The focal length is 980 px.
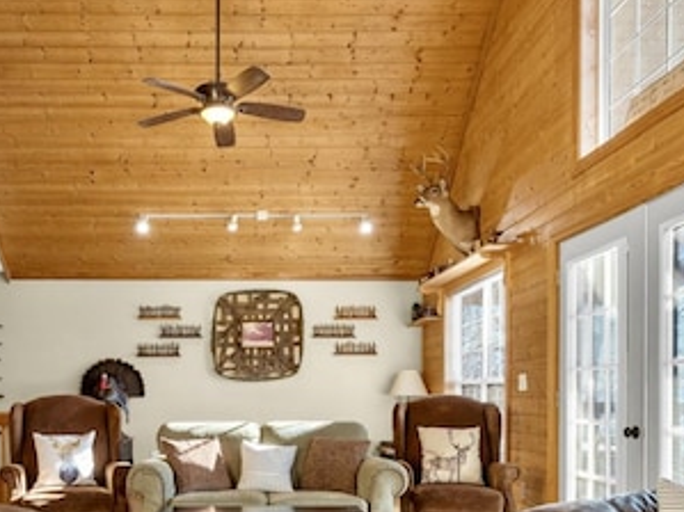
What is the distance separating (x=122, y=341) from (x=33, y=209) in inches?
64.2

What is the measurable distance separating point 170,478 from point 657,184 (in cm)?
322

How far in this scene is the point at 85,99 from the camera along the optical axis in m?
7.20

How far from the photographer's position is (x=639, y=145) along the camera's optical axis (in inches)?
192

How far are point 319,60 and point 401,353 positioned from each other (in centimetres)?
339

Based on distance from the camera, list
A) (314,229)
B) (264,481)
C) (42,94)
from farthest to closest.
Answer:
1. (314,229)
2. (42,94)
3. (264,481)

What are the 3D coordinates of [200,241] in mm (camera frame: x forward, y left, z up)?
(8838, 1297, 136)

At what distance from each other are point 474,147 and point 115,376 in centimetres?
395

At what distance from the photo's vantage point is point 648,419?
15.6 ft

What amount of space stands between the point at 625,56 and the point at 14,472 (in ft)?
14.2

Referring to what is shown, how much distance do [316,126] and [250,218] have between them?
1307 millimetres

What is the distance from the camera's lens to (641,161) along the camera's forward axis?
4.84m

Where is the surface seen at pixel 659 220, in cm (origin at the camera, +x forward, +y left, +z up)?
(466, -145, 16)

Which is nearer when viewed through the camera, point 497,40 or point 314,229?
point 497,40

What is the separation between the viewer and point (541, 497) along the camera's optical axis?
20.2ft

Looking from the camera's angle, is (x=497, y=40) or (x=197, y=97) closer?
(x=197, y=97)

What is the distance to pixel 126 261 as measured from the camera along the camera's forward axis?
901cm

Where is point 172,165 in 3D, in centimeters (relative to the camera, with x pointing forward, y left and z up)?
(788, 138, 74)

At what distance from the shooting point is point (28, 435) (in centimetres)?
640

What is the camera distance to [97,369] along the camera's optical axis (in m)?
9.02

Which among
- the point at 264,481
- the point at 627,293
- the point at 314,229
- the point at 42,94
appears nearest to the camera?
the point at 627,293

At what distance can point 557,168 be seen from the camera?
596cm

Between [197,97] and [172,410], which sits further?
[172,410]
